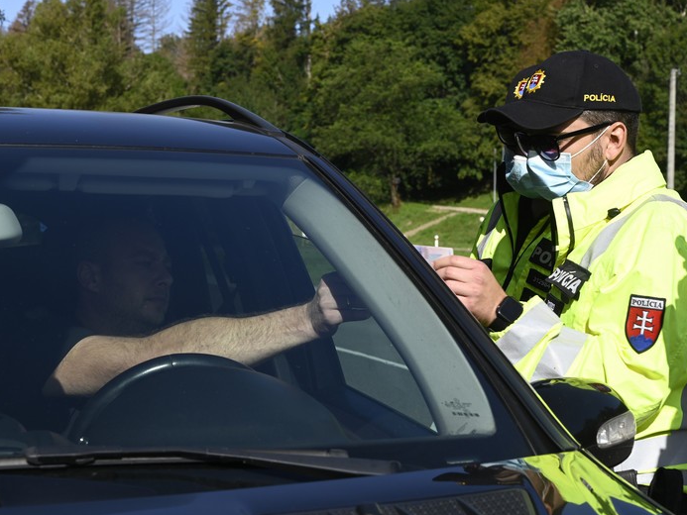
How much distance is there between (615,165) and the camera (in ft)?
10.3

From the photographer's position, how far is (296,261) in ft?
7.83

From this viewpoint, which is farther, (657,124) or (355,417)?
(657,124)

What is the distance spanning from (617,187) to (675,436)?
631 millimetres

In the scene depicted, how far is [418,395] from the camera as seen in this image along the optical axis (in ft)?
6.70

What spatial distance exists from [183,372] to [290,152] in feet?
1.88

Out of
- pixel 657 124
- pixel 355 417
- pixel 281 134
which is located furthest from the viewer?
pixel 657 124

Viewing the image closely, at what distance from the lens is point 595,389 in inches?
81.3

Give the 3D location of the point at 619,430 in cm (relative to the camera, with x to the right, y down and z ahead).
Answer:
(48, 30, 201)

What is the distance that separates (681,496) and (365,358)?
0.90 m

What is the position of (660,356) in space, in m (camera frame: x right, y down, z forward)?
(0.72, 0.22, 2.59)

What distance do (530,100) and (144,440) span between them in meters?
1.74

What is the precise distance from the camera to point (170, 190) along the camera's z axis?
2182mm

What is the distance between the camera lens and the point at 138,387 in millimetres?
1903

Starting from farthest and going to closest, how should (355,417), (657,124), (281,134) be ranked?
1. (657,124)
2. (281,134)
3. (355,417)

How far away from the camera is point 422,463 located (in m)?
1.73

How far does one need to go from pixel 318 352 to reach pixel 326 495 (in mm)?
779

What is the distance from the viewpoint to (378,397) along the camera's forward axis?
2.16 metres

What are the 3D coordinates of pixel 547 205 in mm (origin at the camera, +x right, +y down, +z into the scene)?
(596, -152, 3339)

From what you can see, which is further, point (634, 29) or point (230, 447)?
point (634, 29)

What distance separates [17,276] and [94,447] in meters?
0.41

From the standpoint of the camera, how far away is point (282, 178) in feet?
7.45

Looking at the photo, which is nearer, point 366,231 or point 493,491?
point 493,491
